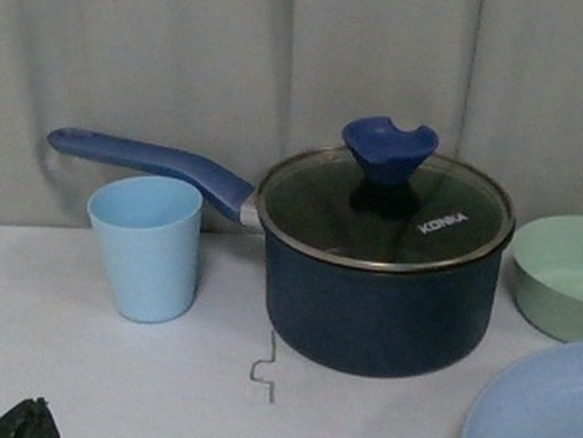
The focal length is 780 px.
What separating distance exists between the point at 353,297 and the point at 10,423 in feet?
1.248

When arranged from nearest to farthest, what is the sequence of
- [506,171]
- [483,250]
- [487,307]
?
[483,250] → [487,307] → [506,171]

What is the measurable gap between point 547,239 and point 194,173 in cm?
27.5

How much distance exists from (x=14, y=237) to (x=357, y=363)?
31.7 centimetres

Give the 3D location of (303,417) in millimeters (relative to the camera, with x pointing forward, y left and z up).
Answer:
(464, -7, -120)

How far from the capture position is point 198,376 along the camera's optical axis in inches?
19.50

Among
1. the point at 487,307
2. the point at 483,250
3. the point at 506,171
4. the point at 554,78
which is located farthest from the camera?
the point at 506,171

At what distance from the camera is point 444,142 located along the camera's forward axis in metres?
0.585

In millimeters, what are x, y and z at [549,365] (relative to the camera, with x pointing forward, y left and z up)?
(455, -152, -87)

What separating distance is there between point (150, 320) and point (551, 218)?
313mm

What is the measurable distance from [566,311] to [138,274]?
0.940 ft

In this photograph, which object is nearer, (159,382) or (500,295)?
(159,382)

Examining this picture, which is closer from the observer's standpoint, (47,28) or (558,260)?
(47,28)

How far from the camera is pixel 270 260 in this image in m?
0.512

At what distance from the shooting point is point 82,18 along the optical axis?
531 mm

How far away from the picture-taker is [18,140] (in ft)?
1.927

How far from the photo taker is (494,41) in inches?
20.96

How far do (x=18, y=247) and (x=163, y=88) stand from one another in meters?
0.187

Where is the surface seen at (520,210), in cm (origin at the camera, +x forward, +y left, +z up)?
(61.6, -18.1, 0.7)

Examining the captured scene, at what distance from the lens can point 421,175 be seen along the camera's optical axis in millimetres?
537

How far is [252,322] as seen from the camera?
54.6 centimetres

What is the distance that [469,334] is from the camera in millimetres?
503

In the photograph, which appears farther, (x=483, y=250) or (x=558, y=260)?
(x=558, y=260)
